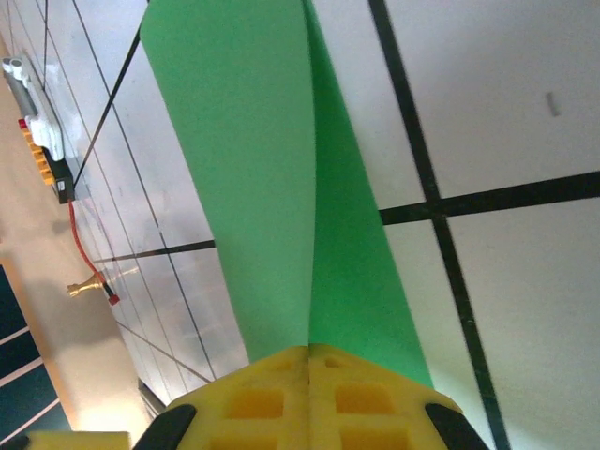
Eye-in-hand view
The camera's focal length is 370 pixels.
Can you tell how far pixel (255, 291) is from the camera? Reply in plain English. Looks like 152 mm.
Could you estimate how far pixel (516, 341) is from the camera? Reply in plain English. Estimated at 74 mm.
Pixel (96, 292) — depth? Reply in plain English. Pixel (96, 292) sits about 628 mm away.
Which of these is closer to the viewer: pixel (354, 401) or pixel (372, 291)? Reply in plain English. Pixel (354, 401).
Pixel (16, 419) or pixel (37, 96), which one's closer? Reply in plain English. I'd say pixel (37, 96).
